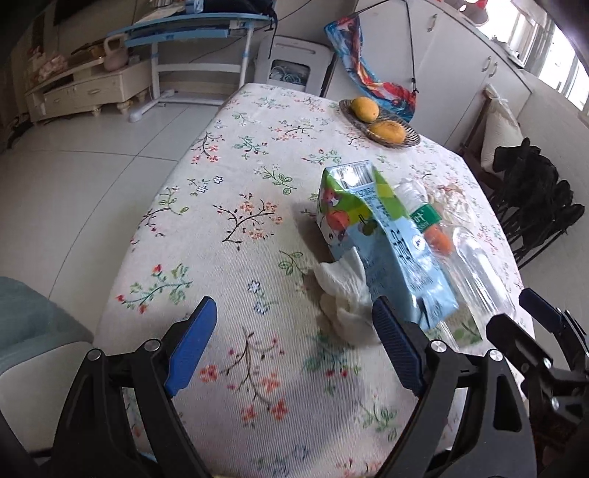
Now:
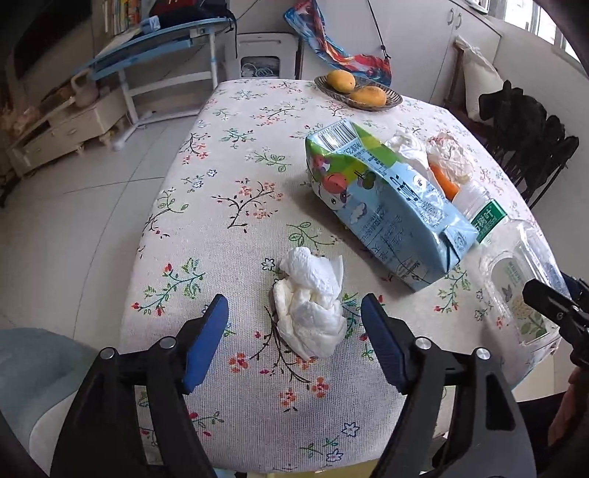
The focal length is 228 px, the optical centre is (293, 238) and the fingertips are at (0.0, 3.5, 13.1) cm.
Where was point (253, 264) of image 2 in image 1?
[239, 283]
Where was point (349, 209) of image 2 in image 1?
[343, 249]
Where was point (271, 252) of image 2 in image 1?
[259, 275]
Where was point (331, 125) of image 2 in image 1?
[353, 163]
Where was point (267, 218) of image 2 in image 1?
[261, 239]
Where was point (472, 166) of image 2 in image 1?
[473, 223]
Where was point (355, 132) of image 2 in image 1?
[373, 177]
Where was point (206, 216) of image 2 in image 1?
[204, 224]
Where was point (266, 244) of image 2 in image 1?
[255, 266]
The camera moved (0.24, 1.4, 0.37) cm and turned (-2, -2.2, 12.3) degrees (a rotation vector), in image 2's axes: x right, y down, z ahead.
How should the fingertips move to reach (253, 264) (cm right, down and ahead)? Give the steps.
In image 1: (239, 283)
Lens distortion: too large to triangulate
Depth by eye ≈ 13.9 cm
Right of the camera = (x − centre x) × depth ÷ focal length = (253 − 293) × 13.9 ÷ 228 = -2.4 cm
Down from the camera = (y − centre y) × depth ÷ focal length = (264 − 238) × 13.9 ÷ 228 = 1.6 cm
From the fingertips = (right, down, depth) − fingertips = (-2.4, 1.6, 13.9) − (0.0, 3.5, 13.1) = (-2.4, -1.9, 0.8) cm
Between the fingers? maybe
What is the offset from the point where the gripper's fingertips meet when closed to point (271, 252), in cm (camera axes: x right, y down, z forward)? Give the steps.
In image 1: (259, 275)
Lens distortion: small
Corrected for the turn = (259, 275) rotated by (2, 2.2, -12.3) degrees = (276, 272)
Disparity in y = 272 − 252 = 20 px
Pixels from centre = 272 − 238 = 34 px
Depth = (focal length × move down − pixels from centre × move ahead) ÷ disparity = (228 × 1.4 − 34 × 0.37) ÷ 20 = (319.2 − 12.58) ÷ 20 = 306.62 ÷ 20 = 15.3 cm
Right of the camera = (x − centre x) × depth ÷ focal length = (271 − 293) × 15.3 ÷ 228 = -1.5 cm
Down from the camera = (y − centre y) × depth ÷ focal length = (252 − 238) × 15.3 ÷ 228 = 0.9 cm
From the fingertips = (right, down, depth) − fingertips = (-1.5, 0.9, 15.3) − (0.0, 3.5, 13.1) = (-1.5, -2.6, 2.2) cm
Between the fingers? no
